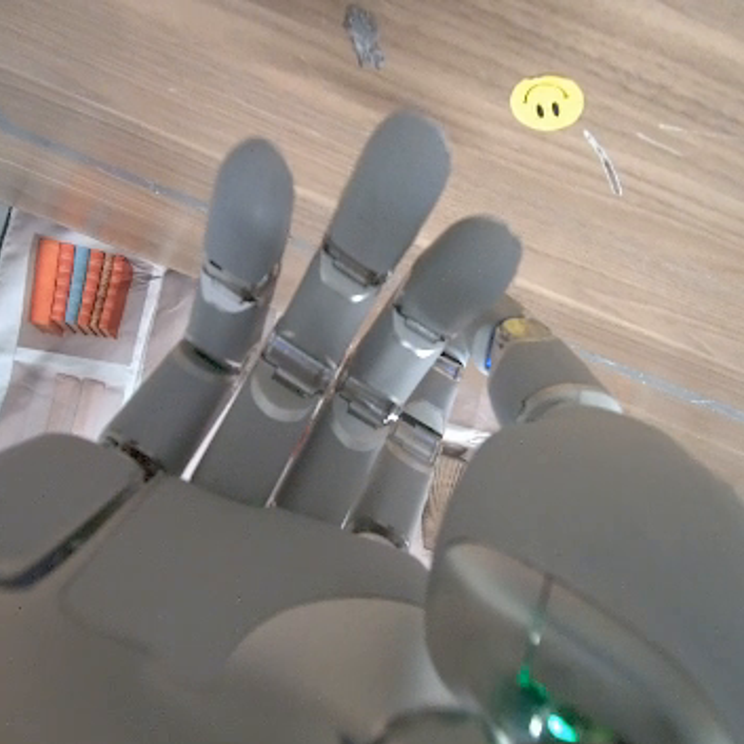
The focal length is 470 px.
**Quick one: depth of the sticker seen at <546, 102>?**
Approx. 167 millimetres.

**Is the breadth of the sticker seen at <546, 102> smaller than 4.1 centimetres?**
Yes.

